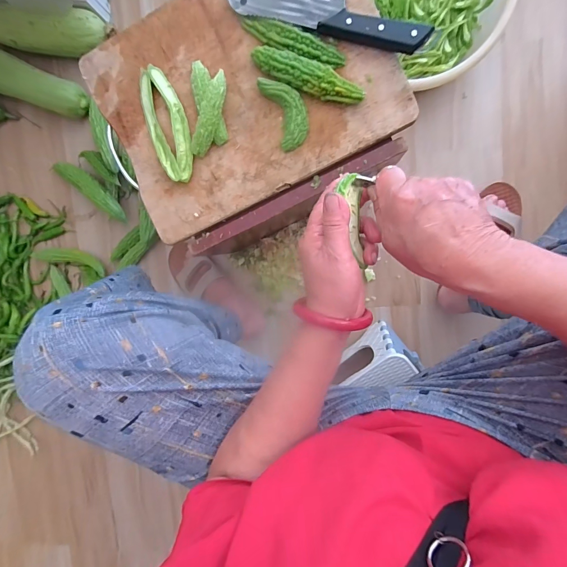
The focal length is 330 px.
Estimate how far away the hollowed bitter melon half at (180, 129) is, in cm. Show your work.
Opposite edges: (151, 64), (183, 183)
True size ≈ 17.3 cm
Apparent size = √((183 - 151)² + (183 - 64)²) = 123 px
Distance = focal length × true size / apparent size = 330 × 17.3 / 123 = 46.4 cm
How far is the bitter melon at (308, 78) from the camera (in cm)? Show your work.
Opposite edges: (251, 52), (363, 98)
True size ≈ 15.6 cm
Apparent size = √((363 - 251)² + (98 - 52)²) = 121 px
Distance = focal length × true size / apparent size = 330 × 15.6 / 121 = 42.5 cm
